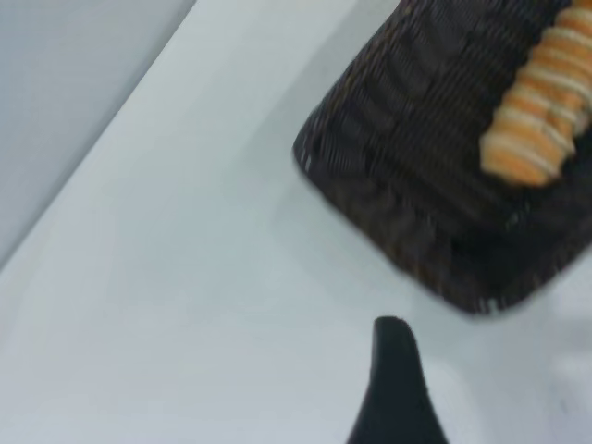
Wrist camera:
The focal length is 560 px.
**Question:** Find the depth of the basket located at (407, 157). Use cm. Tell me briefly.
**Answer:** Roughly 48.3 cm from the viewpoint.

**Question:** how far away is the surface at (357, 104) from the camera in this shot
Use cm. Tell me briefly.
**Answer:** Around 44.7 cm.

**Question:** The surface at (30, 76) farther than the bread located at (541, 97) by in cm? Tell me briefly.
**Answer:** Roughly 12.9 cm farther from the camera.

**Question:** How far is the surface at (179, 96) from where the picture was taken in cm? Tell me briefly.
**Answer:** It's roughly 56.2 cm from the lens.

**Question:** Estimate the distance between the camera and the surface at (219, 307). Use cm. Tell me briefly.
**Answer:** I'd say 54.0 cm.

